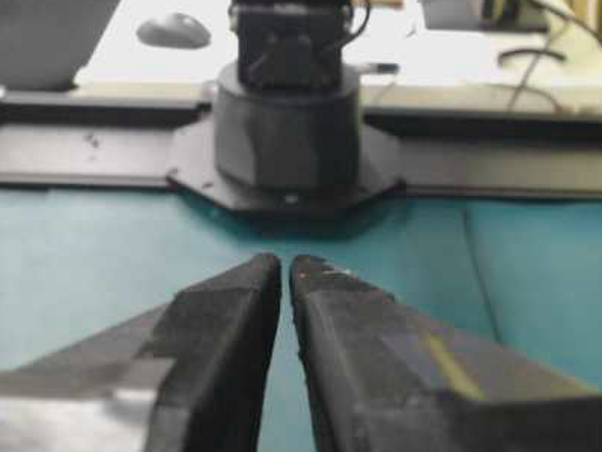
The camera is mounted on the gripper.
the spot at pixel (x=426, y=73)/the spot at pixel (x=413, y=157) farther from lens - The spot at pixel (x=426, y=73).
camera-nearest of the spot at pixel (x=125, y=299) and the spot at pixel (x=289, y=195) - The spot at pixel (x=125, y=299).
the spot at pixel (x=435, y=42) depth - 128.7 cm.
